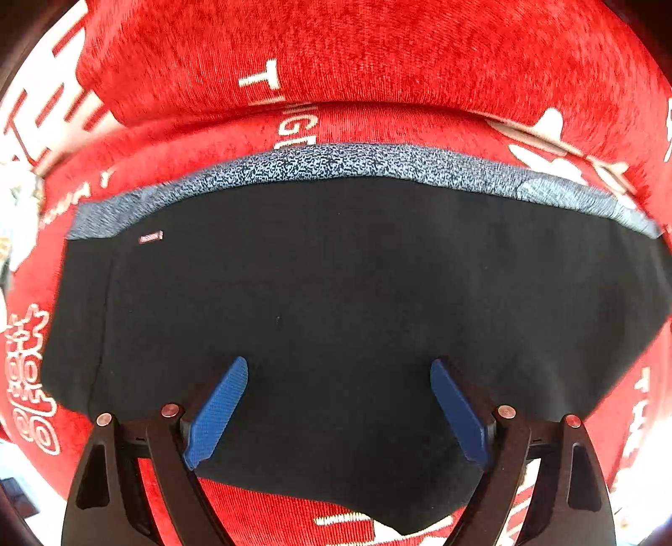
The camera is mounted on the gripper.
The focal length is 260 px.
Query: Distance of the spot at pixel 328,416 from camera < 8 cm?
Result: no
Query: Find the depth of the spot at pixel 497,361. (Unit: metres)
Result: approx. 0.105 m
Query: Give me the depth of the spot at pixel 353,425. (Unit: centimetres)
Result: approx. 10.2 cm
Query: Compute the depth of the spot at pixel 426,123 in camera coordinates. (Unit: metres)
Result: approx. 0.158 m
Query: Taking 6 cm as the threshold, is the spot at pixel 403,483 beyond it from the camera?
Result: yes
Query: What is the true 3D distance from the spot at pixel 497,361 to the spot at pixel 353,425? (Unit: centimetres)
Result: approx. 7.5 cm
